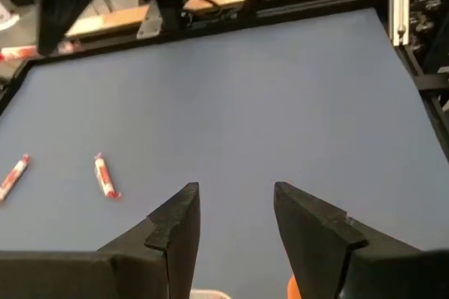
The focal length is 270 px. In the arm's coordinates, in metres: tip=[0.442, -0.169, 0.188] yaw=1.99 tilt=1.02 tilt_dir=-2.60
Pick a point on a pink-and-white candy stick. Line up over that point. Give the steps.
Pink-and-white candy stick: pixel (14, 174)
Where the gripper would land: (261, 292)
Offset right in the image: about -0.365 m
Offset up in the image: about 0.178 m
Image right, in the arm's axes = (cos(yaw), sin(yaw)) = (cos(1.99), sin(1.99)) = (-0.407, 0.913)
Image up, in the arm's axes = (-sin(yaw), cos(yaw)) = (-0.913, -0.407)
Move = offset right * image right + offset up * image up = -0.365 * (-0.407, 0.913) + 0.178 * (-0.913, -0.407) = (-0.014, -0.406) m
Goal = tip + move = (0.442, -0.169) + (-0.014, -0.406) = (0.428, -0.575) m
Length of the move = sqrt((-0.014)^2 + (-0.406)^2) = 0.406 m
Lined up before the move (within 0.02 m)? 0.406 >= 0.02, so no
